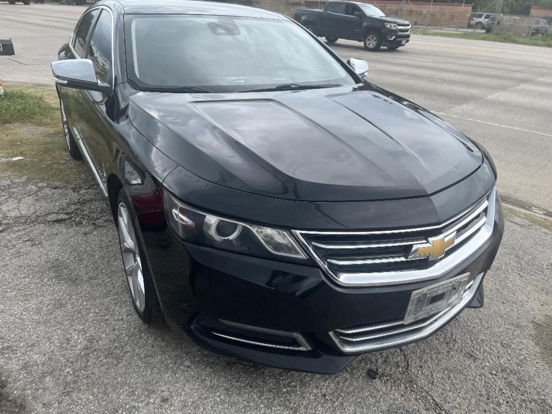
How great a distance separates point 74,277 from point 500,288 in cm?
277

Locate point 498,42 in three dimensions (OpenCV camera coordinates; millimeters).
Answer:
(12240, -9035, 26250)

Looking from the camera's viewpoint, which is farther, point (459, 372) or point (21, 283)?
point (21, 283)

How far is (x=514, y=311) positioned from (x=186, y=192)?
7.23 feet

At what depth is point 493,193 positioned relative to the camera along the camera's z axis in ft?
8.32

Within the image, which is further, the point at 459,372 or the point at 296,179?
the point at 459,372

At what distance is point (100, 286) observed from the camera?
2943 mm

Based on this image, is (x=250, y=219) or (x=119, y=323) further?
(x=119, y=323)

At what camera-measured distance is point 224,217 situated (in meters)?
1.88

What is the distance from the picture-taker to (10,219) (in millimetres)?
3740

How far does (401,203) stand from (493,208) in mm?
812

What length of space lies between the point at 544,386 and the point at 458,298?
683mm

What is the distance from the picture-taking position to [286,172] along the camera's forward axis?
2.01 meters

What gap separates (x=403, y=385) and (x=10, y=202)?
11.4 feet

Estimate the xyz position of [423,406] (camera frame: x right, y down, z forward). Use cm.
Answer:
(68, 92, 220)

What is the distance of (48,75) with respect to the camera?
33.4 feet

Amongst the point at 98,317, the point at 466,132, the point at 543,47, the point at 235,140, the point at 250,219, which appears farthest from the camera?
the point at 543,47

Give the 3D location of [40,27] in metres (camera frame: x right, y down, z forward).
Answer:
(-10.35, -7.86, 20.94)

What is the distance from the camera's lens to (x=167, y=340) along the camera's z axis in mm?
2496

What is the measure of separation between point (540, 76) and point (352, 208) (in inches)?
545

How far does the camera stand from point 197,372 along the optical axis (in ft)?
7.58

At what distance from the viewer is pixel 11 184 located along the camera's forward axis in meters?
4.41

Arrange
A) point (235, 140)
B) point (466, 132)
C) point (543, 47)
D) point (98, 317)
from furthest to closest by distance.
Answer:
point (543, 47) > point (466, 132) > point (98, 317) > point (235, 140)
